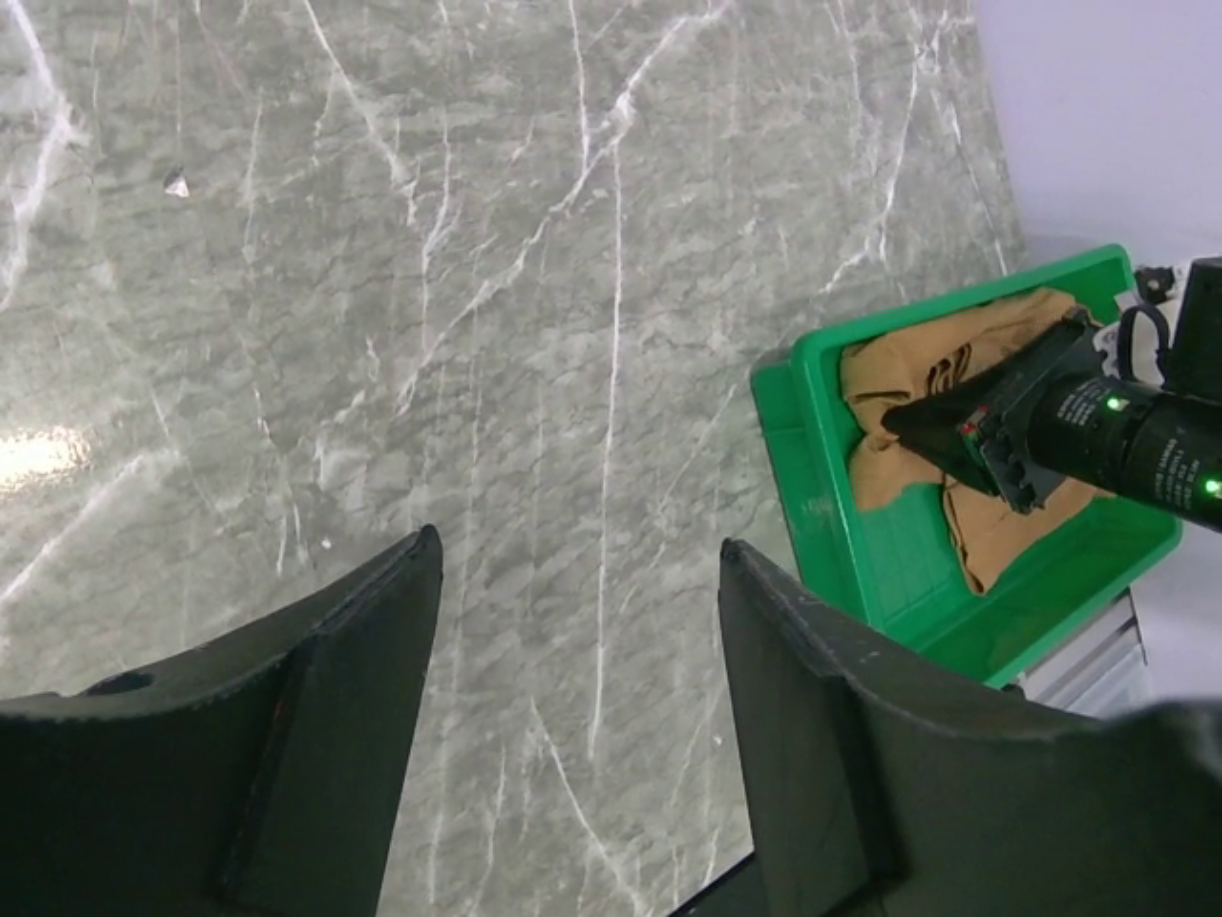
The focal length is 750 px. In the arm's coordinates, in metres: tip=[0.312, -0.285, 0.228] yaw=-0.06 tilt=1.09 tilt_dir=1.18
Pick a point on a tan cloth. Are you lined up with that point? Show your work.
Tan cloth: at (927, 358)
Where the gripper would land if lowered straight down: (343, 547)
Error right in the picture ≈ 0.334 m
Error up in the picture ≈ 0.120 m
Picture right, in the arm's axes = (cos(yaw), sin(yaw)) = (cos(-0.06), sin(-0.06)) = (0.998, -0.060)
Picture up, in the arm's axes = (-sin(yaw), cos(yaw)) = (0.060, 0.998)
Move = error right × picture right + error up × picture up = 0.334 × (0.998, -0.060) + 0.120 × (0.060, 0.998) = (0.341, 0.100) m
New position = tip + move = (0.312, -0.285) + (0.341, 0.100) = (0.653, -0.185) m
Distance to move = √(0.341² + 0.100²) = 0.355 m
Lined up (within 0.02 m)? 0.355 ≥ 0.02, so no
